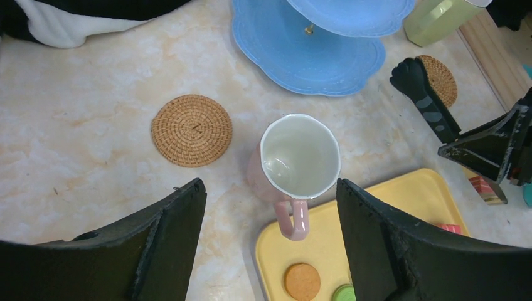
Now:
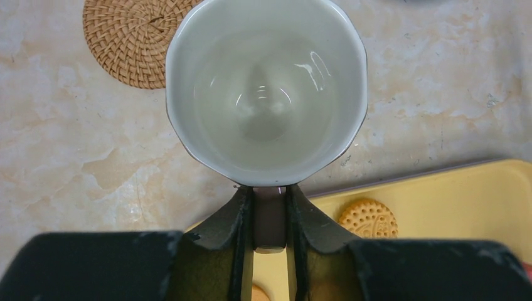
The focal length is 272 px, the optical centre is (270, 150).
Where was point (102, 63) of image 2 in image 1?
[167, 156]
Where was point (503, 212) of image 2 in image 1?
[412, 202]
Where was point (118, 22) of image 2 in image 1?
[174, 130]
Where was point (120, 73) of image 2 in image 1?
[179, 160]
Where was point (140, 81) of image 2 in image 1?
[192, 163]
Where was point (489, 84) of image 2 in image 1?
[382, 134]
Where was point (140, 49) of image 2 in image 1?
[190, 144]
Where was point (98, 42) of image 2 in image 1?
[163, 144]
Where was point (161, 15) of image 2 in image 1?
[199, 124]
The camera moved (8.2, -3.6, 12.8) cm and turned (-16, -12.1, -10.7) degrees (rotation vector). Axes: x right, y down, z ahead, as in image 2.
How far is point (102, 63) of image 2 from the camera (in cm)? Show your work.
Match in image 1: (167, 156)
Lens distortion: small
Corrected for the turn = (167, 156) rotated by (16, 12.1, 10.7) degrees = (234, 66)
Parallax in x = 234 - 102 = 132 px
Pixels from centre = 234 - 270 = -36 px
Depth = (focal length * move right - pixels from centre * move ahead) / parallax = (272 * 8.2 - (-36) * 12.8) / 132 = (2230.4 - (-460.8)) / 132 = 2691.2 / 132 = 20.4 cm
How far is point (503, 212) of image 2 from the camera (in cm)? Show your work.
Match in image 1: (412, 202)
Lens distortion: small
Corrected for the turn = (412, 202) rotated by (16, 12.1, 10.7) degrees = (482, 162)
Parallax in y = 162 - 212 = -50 px
Pixels from centre = 162 - 150 = 12 px
Depth = (focal length * move down - pixels from centre * move ahead) / parallax = (272 * (-3.6) - 12 * 12.8) / (-50) = (-979.2 - 153.6) / (-50) = -1132.8 / (-50) = 22.7 cm
